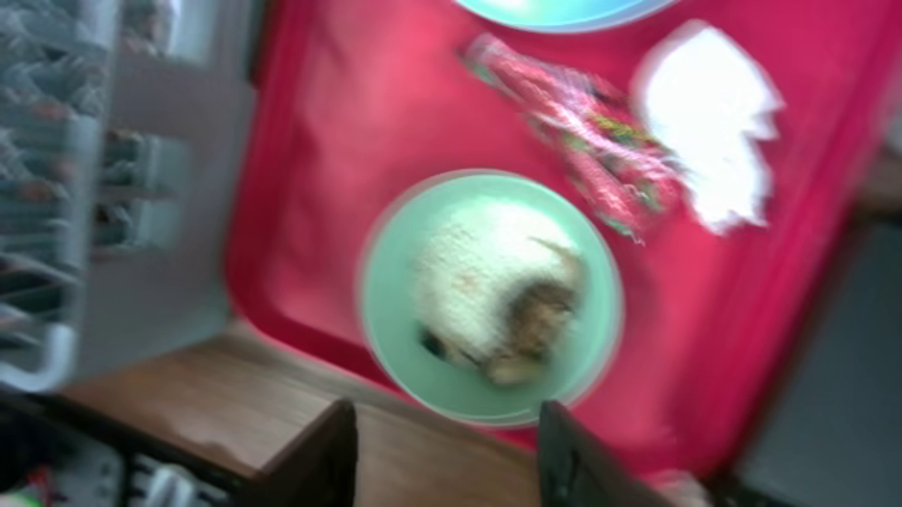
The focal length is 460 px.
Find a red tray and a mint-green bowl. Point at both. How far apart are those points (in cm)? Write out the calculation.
Red tray: pixel (377, 117), depth: about 26.1 cm
Mint-green bowl: pixel (448, 387), depth: about 24.2 cm
Gap across the image: about 15.4 cm
Depth gap = 26.1 - 24.2 = 1.9 cm
Straight-line distance = sqrt(gap across the image^2 + depth gap^2) = sqrt(15.4^2 + 1.9^2) = 15.5 cm
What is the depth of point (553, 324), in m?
0.24
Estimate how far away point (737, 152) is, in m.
0.20
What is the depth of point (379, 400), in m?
0.29
